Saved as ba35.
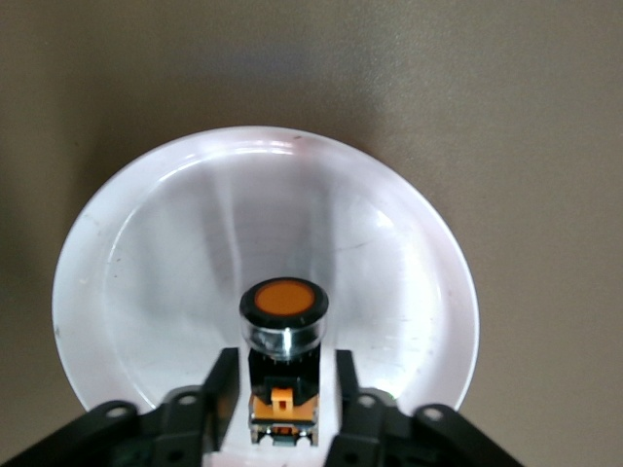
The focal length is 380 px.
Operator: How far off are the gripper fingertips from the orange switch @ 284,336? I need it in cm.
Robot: 3.7 centimeters
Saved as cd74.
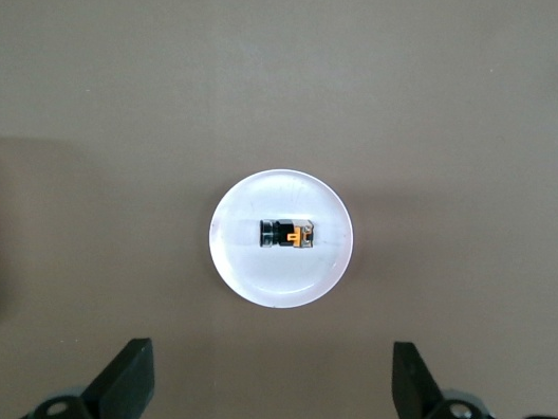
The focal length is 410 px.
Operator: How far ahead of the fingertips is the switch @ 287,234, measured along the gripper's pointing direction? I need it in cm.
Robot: 37.7 centimeters
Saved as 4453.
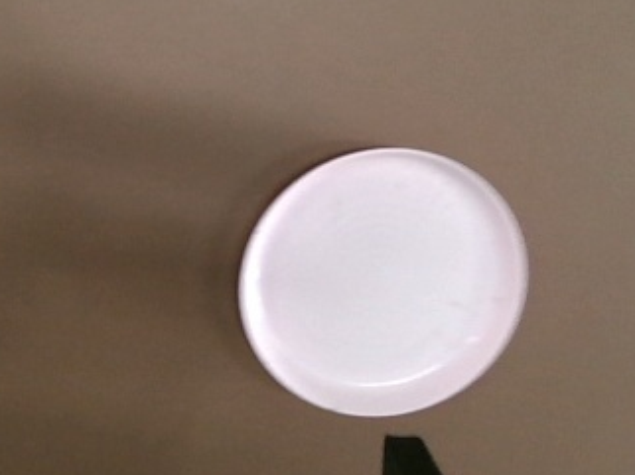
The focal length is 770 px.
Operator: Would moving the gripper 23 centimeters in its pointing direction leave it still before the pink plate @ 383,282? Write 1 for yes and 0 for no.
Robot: 1
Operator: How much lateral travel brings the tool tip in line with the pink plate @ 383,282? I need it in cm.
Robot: 12.6 centimeters right
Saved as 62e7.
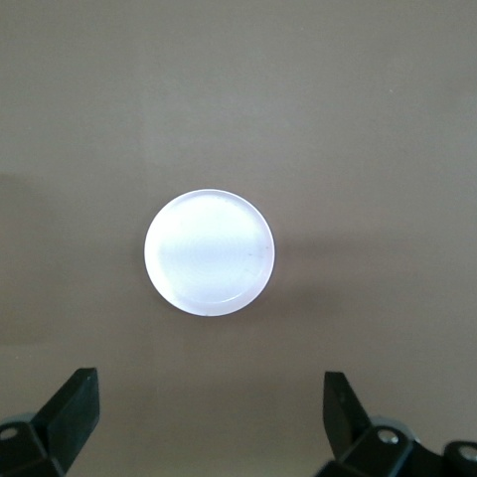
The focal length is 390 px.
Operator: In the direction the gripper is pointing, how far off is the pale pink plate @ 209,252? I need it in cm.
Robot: 40.3 centimeters
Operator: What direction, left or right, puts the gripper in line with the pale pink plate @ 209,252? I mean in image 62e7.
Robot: Left
